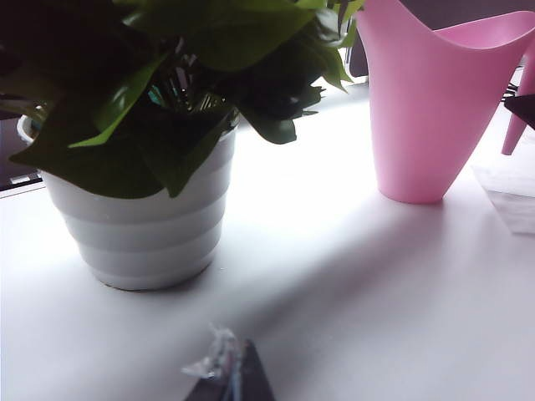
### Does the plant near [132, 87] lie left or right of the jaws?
Left, I think.

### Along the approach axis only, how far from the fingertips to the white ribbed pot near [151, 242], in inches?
Around 6.6 in forward.

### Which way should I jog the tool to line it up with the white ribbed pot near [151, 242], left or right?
Left, no doubt.

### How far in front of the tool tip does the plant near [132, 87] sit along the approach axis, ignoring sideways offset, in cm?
I'd say 8.7 cm.

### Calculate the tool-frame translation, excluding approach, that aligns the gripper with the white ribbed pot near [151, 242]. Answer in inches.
The gripper should go 3.3 in left and 3.3 in down.

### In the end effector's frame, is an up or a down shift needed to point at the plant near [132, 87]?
In gripper coordinates, the vertical direction toward the plant near [132, 87] is up.

